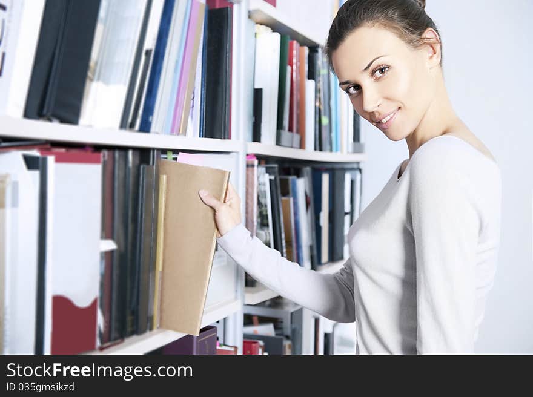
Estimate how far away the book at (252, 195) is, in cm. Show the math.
Opposite edges: (251, 154), (251, 234)
Real span ≈ 20.9 cm
Span in the image = 234 − 154 = 80 px
Focal length ≈ 490 px
Distance from the camera = focal length × real span / span in the image = 490 × 20.9 / 80 = 128.0 cm
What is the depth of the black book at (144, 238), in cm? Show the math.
Opposite edges: (146, 164), (144, 332)
Real span ≈ 30.0 cm
Span in the image = √((146 − 144)² + (332 − 164)²) = 168 px
Distance from the camera = focal length × real span / span in the image = 490 × 30.0 / 168 = 87.5 cm
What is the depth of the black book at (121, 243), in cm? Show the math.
Opposite edges: (121, 150), (120, 338)
Real span ≈ 31.7 cm
Span in the image = √((121 − 120)² + (338 − 150)²) = 188 px
Distance from the camera = focal length × real span / span in the image = 490 × 31.7 / 188 = 82.6 cm
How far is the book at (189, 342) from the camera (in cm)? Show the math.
Opposite edges: (160, 349), (216, 349)
Real span ≈ 12.5 cm
Span in the image = 216 − 160 = 56 px
Distance from the camera = focal length × real span / span in the image = 490 × 12.5 / 56 = 109.4 cm
